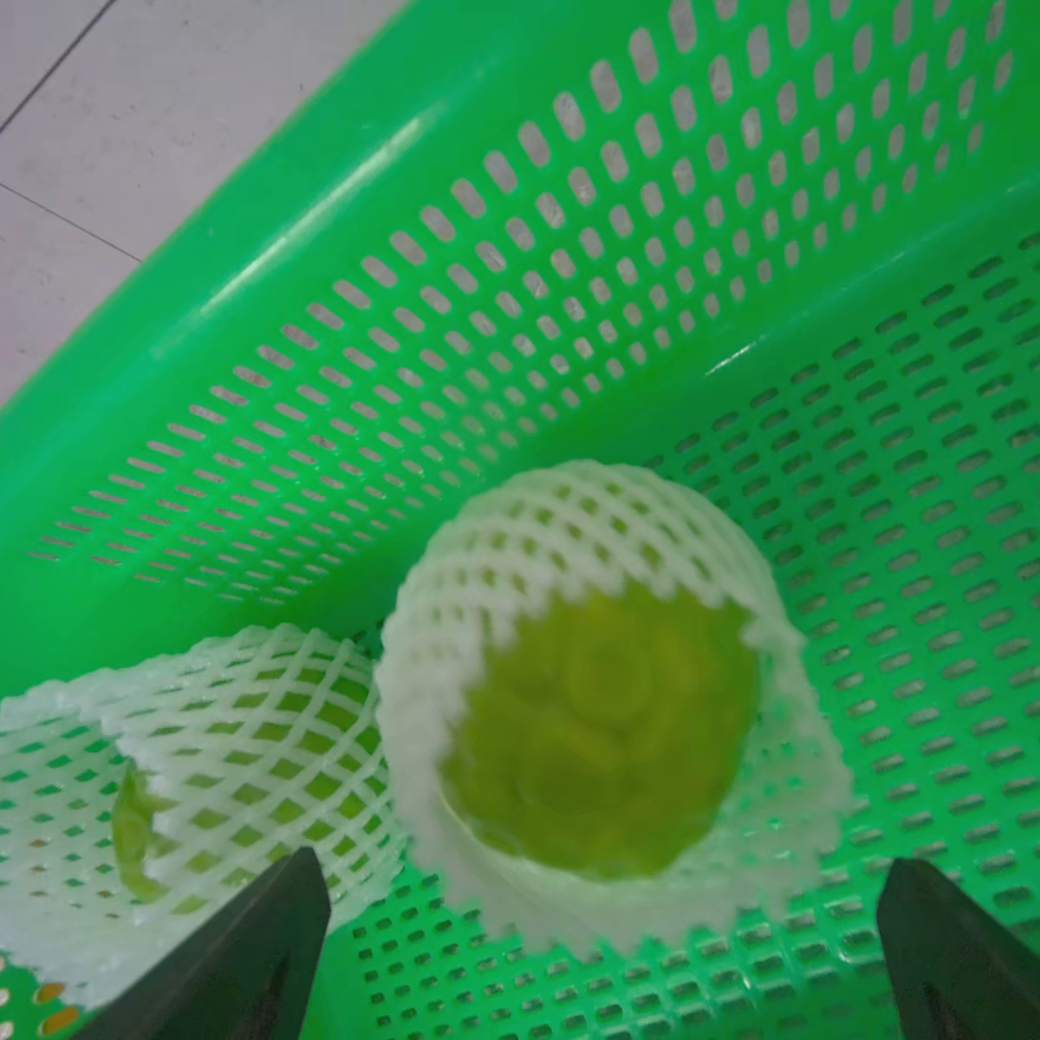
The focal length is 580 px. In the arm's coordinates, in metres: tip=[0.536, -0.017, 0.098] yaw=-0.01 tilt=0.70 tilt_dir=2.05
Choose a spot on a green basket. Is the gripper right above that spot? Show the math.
Green basket: pixel (1003, 287)
Spot straight below the gripper: (701, 780)
Offset right in the picture ≈ 0.078 m
Offset up in the picture ≈ 0.116 m
Picture right, in the arm's axes = (cos(yaw), sin(yaw)) = (cos(-0.01), sin(-0.01)) = (1.000, -0.010)
Picture up, in the arm's axes = (-sin(yaw), cos(yaw)) = (0.010, 1.000)
Move = offset right × picture right + offset up × picture up = 0.078 × (1.000, -0.010) + 0.116 × (0.010, 1.000) = (0.079, 0.115) m
Goal = tip + move = (0.536, -0.017) + (0.079, 0.115) = (0.615, 0.098) m
Distance to move = √(0.079² + 0.115²) = 0.140 m
Lined up (within 0.02 m)? 0.140 ≥ 0.02, so no
